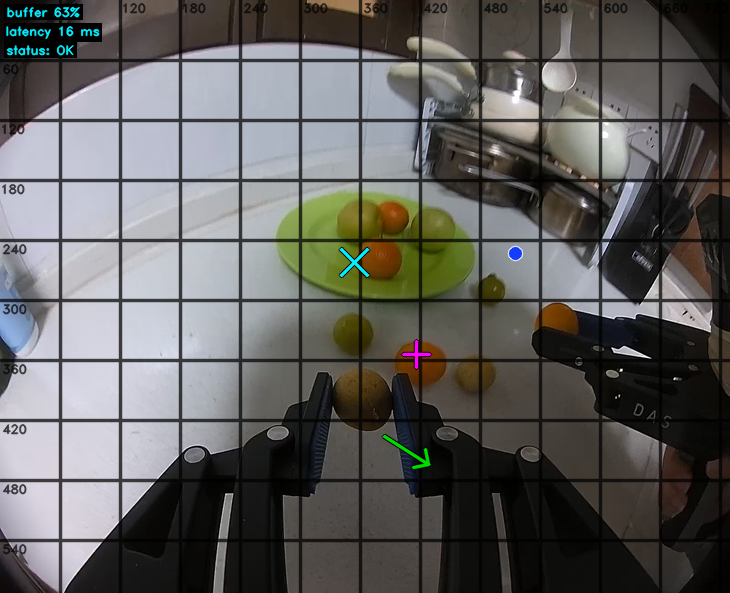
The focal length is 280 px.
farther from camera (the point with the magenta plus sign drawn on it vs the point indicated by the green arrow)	point with the magenta plus sign drawn on it
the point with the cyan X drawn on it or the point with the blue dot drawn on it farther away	point with the blue dot drawn on it
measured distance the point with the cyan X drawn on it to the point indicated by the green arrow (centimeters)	23.5
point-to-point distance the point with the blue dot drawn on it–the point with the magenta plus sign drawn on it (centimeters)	26.5
